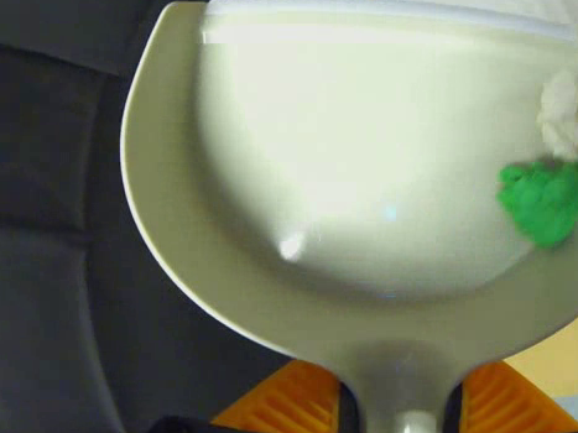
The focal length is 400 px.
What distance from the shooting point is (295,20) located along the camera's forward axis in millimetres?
148

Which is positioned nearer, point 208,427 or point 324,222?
point 208,427

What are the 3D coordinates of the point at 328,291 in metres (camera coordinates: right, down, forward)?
(0.015, 0.034, 0.156)

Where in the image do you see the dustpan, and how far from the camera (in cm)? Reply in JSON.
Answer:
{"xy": [347, 222], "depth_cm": 16.2}

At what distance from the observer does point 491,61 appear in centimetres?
13.7

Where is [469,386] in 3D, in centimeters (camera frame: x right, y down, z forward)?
(4.8, 5.8, 9.6)

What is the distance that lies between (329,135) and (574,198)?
10.5cm

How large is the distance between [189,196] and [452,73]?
122 millimetres

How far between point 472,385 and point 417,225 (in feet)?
0.258

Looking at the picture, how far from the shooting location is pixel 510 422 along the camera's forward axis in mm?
75

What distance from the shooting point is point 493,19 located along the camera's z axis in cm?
12.8

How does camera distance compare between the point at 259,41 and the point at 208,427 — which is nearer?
the point at 208,427

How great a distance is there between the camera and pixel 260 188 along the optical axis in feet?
0.549

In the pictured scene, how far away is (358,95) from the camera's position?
0.153 m

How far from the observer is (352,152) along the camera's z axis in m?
0.159

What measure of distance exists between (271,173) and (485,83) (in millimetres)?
101

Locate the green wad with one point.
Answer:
[545,201]

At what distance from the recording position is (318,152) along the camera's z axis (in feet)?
0.532
